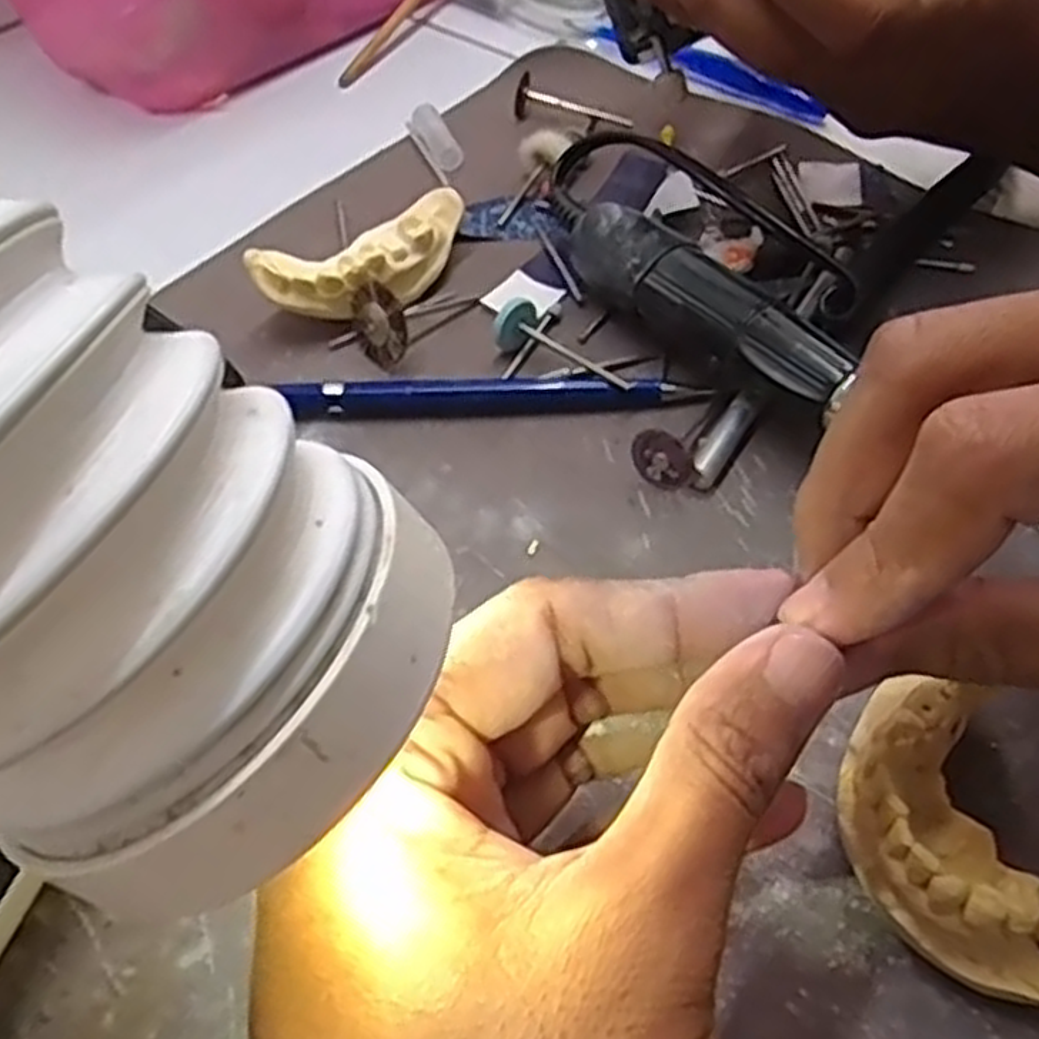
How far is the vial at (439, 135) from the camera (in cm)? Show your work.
Edge pixels: (414, 108), (457, 171)
Real size ≈ 2.8 cm
Size in the image = √((457 − 414)² + (171 − 108)²) = 76 px
Focal length ≈ 1000 px
Depth = focal length × real size ÷ size in the image = 1000 × 2.8 ÷ 76 = 36.8 cm
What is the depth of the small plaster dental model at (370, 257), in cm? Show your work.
Edge pixels: (250, 277), (464, 206)
Real size ≈ 7.0 cm
Size in the image = √((464 − 250)² + (277 − 206)²) = 225 px
Depth = focal length × real size ÷ size in the image = 1000 × 7.0 ÷ 225 = 31.1 cm
